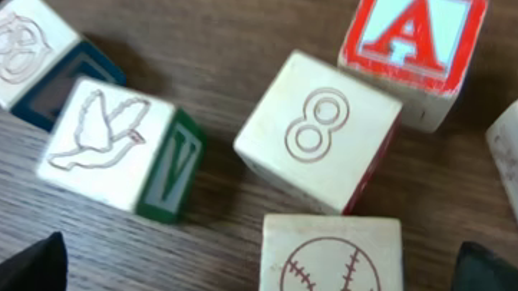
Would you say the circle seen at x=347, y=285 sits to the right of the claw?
Yes.
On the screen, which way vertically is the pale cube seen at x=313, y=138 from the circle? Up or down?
Up.
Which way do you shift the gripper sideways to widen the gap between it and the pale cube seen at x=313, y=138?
Left.
